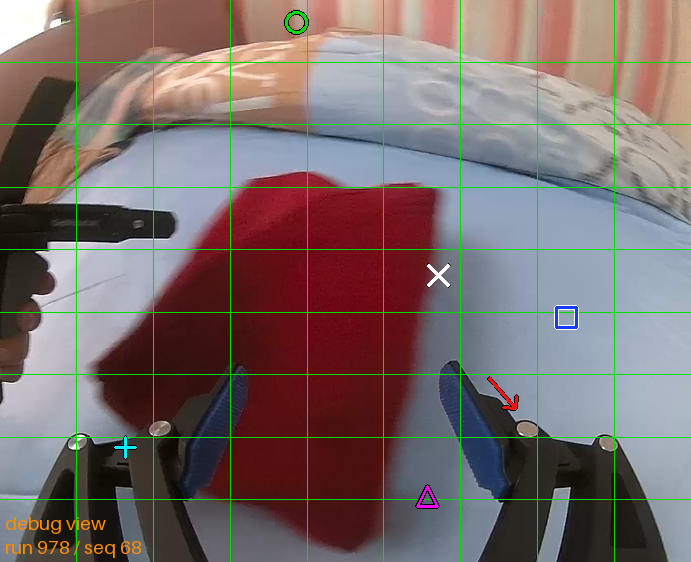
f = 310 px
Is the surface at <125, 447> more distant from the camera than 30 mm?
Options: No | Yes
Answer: Yes
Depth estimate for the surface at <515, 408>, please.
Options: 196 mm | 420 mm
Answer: 196 mm
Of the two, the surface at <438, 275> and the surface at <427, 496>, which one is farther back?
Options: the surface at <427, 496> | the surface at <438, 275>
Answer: the surface at <438, 275>
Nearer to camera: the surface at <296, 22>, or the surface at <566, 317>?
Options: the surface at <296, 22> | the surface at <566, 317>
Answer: the surface at <566, 317>
